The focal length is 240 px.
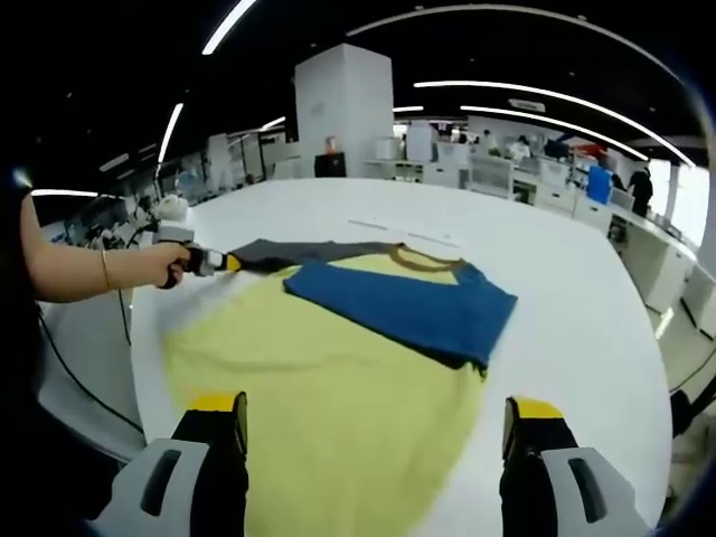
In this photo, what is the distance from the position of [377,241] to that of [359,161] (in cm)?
274.9

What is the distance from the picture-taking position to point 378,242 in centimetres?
45.5

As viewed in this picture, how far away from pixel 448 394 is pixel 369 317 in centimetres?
12.6

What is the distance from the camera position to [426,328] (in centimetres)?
25.0

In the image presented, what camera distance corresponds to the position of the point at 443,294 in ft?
0.99

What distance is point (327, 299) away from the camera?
30.5 cm

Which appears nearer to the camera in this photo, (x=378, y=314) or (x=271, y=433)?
(x=271, y=433)

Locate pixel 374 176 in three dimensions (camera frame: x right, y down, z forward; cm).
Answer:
(4.6, -148.8, 293.4)

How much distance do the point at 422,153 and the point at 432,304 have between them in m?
2.46

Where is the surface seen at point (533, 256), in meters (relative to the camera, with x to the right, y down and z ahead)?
(0.325, -0.061, 0.394)

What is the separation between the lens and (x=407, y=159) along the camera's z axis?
2.33 meters

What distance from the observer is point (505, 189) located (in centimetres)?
178.9

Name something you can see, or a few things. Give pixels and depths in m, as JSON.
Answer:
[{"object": "smooth yellow shirt", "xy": [324, 393], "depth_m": 0.195}]

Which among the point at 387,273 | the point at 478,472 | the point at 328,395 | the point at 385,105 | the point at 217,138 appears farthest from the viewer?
the point at 217,138

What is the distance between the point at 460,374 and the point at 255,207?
3.225 feet

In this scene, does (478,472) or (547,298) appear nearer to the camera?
(478,472)

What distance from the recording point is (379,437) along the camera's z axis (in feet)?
0.52

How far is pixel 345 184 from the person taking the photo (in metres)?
1.11
